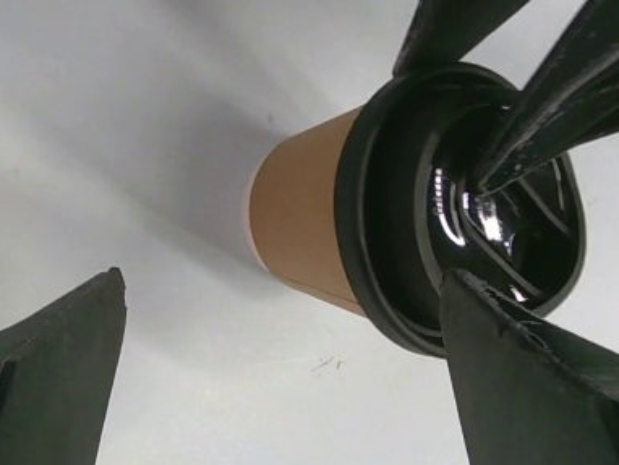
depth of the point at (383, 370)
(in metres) Around 0.293 m.
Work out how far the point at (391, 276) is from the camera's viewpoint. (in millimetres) Roughly 173 mm from the viewpoint.
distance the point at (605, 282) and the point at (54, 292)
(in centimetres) I get 31.9 cm.
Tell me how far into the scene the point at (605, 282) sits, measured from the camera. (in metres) 0.389 m or so.
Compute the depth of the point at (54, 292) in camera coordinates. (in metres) 0.214 m or so.
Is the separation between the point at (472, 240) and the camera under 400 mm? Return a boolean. true
